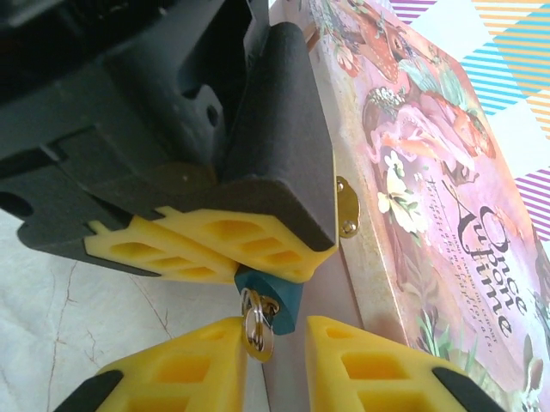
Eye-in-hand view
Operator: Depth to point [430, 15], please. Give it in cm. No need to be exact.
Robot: Estimated at 47 cm.
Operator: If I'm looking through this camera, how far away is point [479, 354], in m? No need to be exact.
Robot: Depth: 0.12 m.
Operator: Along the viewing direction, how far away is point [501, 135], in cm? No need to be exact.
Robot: Point [501, 135] sits about 44 cm away.
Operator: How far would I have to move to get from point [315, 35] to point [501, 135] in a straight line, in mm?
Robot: I get 406 mm.
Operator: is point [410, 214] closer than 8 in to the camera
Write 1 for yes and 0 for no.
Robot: 1
